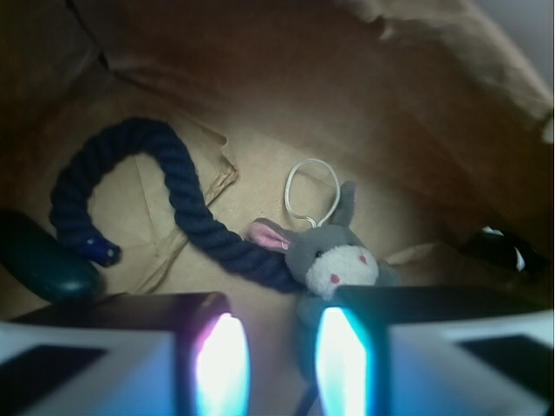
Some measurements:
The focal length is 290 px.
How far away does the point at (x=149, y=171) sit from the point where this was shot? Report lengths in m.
Roughly 0.161 m from the viewpoint.

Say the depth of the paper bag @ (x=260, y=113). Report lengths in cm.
16.6 cm, roughly.

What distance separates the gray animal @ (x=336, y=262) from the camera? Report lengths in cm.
Around 12.2 cm.

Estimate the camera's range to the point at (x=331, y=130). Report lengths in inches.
6.3 in or so.

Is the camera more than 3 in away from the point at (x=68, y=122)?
Yep

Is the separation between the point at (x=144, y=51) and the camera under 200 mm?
Yep

